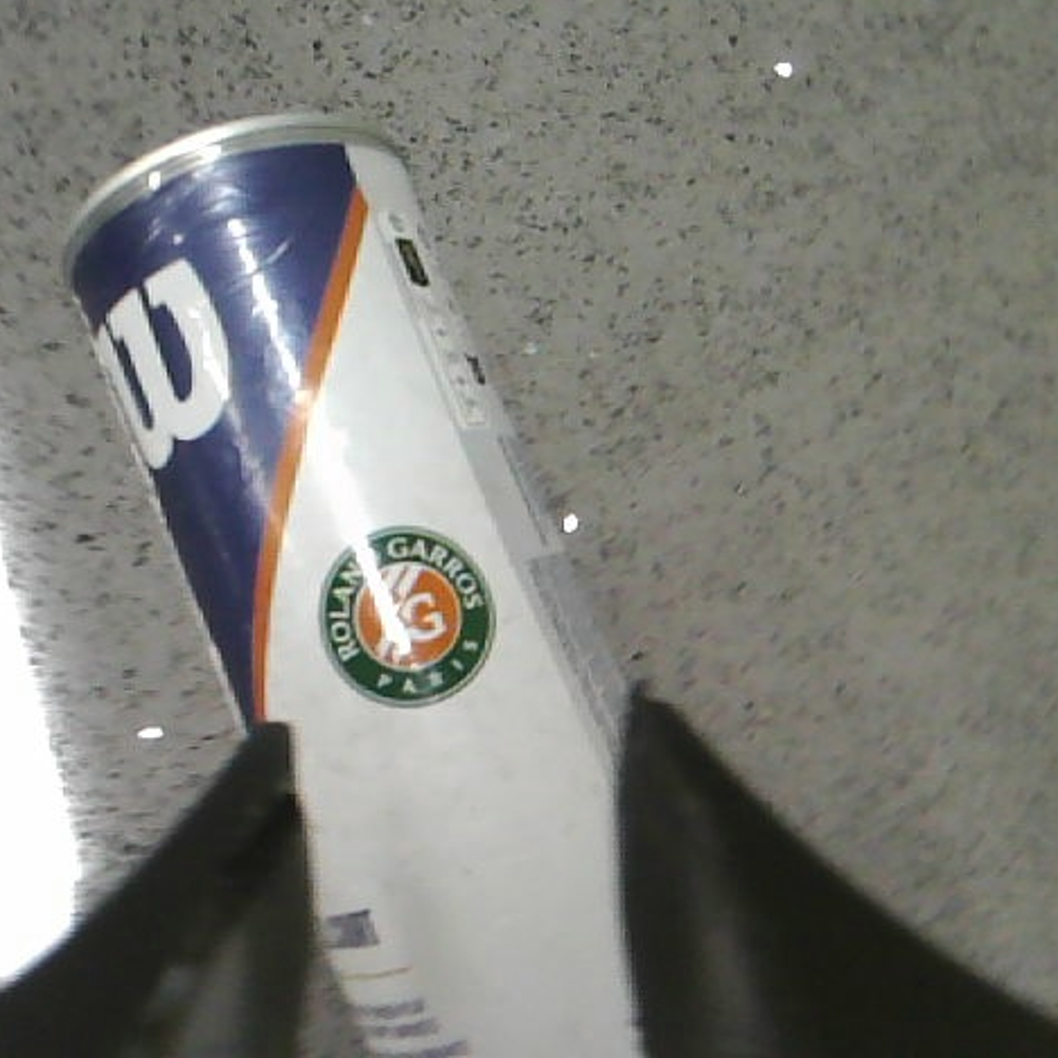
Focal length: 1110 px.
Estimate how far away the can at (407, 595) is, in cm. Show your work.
Actual span ≈ 5.9 cm
Edge pixels: (223, 667), (557, 538)
Apparent span = √((557 - 223)² + (667 - 538)²) = 358 px
Depth = focal length × actual span / apparent span = 1110 × 5.9 / 358 = 18.3 cm
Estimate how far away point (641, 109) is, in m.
0.304
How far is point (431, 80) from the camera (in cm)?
29.3
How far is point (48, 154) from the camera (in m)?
0.267
